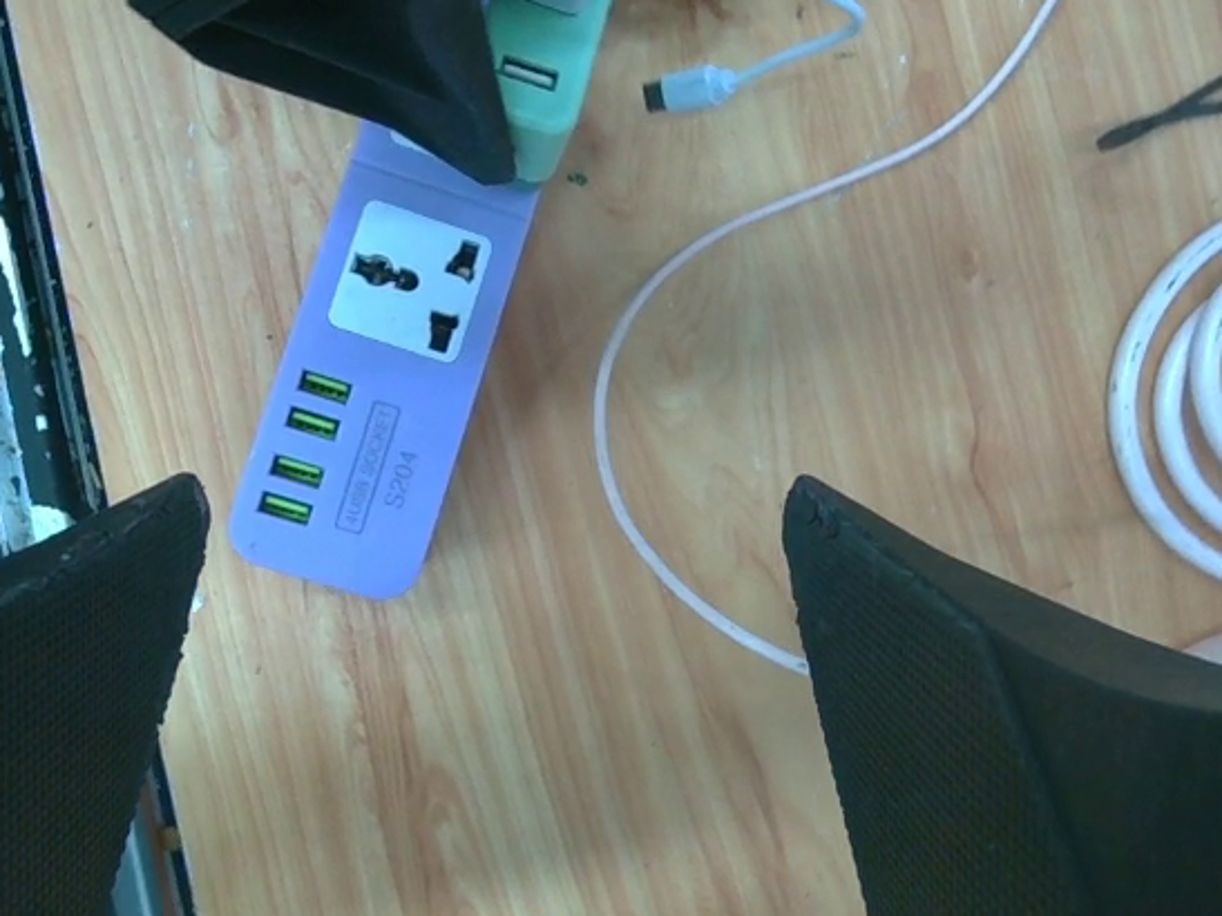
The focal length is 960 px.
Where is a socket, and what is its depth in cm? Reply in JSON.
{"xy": [416, 262], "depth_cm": 23.7}
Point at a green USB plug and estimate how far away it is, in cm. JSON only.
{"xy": [541, 27], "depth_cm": 20.5}
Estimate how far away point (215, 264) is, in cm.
28.1
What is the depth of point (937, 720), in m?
0.092
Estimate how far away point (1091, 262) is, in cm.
28.1
